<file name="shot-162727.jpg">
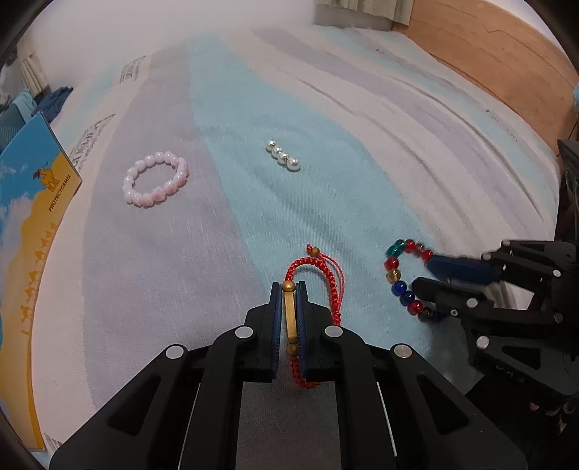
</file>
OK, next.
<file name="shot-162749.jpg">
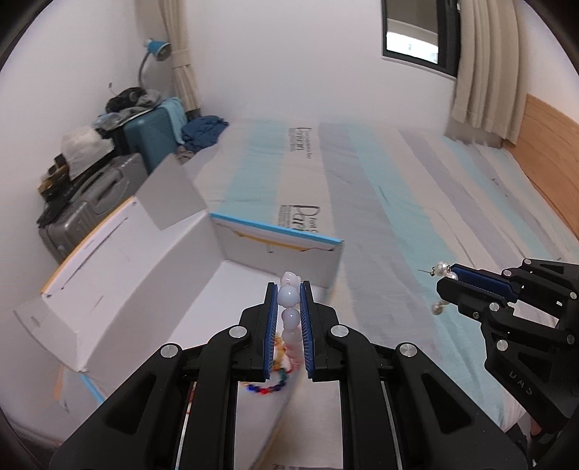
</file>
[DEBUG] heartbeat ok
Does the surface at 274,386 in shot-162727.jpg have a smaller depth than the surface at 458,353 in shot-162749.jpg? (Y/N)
Y

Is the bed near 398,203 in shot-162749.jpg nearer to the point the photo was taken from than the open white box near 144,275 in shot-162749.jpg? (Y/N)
N

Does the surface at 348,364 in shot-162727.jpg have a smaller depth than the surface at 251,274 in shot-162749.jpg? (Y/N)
Y

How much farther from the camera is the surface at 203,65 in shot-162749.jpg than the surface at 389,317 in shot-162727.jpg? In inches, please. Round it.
27

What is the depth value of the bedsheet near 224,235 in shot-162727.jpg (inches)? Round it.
6

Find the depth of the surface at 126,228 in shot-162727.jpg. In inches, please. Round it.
6

